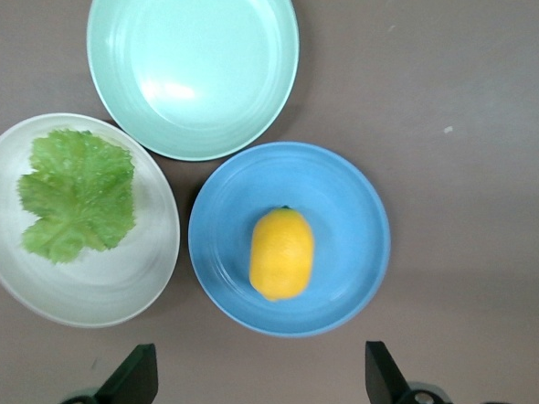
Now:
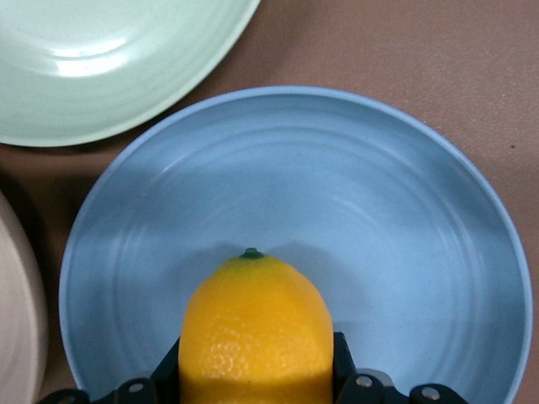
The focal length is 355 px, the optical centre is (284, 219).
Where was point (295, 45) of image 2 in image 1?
[294, 120]
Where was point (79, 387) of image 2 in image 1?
[193, 266]
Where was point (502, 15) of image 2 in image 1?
[382, 112]
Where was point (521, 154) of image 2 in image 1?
[393, 171]
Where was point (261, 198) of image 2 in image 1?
[277, 187]
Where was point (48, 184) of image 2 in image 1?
[179, 176]
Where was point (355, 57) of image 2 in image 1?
[320, 126]
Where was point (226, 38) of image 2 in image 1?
[265, 123]
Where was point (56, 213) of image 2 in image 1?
[181, 190]
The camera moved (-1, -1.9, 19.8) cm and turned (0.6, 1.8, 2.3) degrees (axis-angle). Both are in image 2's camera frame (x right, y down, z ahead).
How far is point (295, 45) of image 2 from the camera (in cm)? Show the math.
Match in image 1: (294, 120)
Lens distortion: small
Without the rotation = (294, 120) rotated by (-0.6, -1.8, -2.3) degrees = (279, 124)
Shift in y = 124 - 45 = 79 px
Pixels from centre = 124 - 219 = -95 px
Depth = (focal length * move down - pixels from centre * move ahead) / shift = (355 * (-1.9) - (-95) * 19.8) / 79 = (-674.5 - (-1881)) / 79 = 1206.5 / 79 = 15.3 cm
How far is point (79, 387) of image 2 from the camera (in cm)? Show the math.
Match in image 1: (193, 266)
Lens distortion: small
Without the rotation = (193, 266) rotated by (-0.6, -1.8, -2.3) degrees = (183, 274)
Shift in y = 274 - 387 = -113 px
Pixels from centre = 274 - 219 = 55 px
Depth = (focal length * move down - pixels from centre * move ahead) / shift = (355 * (-1.9) - 55 * 19.8) / (-113) = (-674.5 - 1089) / (-113) = -1763.5 / (-113) = 15.6 cm
